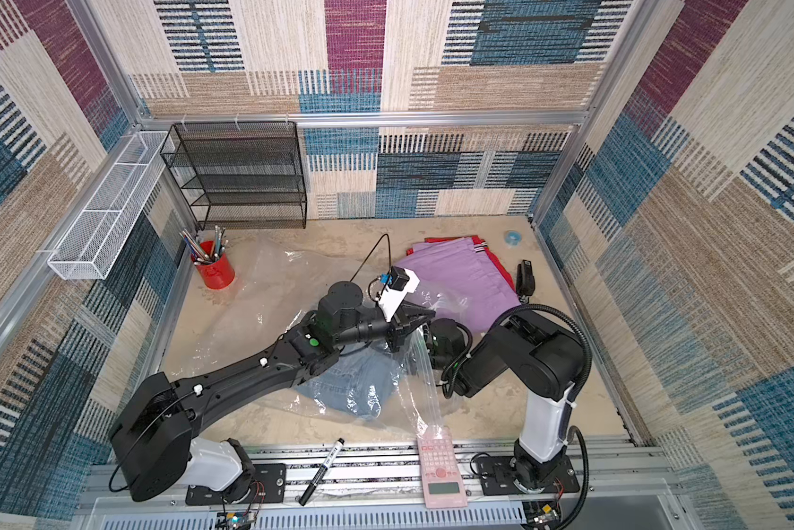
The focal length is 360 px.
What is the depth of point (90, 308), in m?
0.778
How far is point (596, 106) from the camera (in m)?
0.926
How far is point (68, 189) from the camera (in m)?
0.723
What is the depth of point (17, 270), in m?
0.610
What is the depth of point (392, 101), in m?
0.941
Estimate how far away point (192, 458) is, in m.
0.444
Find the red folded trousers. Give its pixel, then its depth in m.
(478, 242), 1.100 m
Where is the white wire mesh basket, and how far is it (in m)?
(93, 242), 0.725 m
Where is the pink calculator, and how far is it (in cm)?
(443, 482), 74.2 cm
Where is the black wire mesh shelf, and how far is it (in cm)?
(237, 174), 111.8 cm
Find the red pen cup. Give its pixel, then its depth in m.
(217, 273), 1.015 m
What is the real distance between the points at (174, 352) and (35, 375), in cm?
33.2
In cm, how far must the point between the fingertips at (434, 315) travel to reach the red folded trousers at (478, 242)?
50.5
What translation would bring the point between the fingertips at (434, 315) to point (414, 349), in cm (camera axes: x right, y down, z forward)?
-3.3, 7.0, 1.9
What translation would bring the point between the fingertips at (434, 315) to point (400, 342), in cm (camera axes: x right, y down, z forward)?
-7.1, 3.8, -5.6
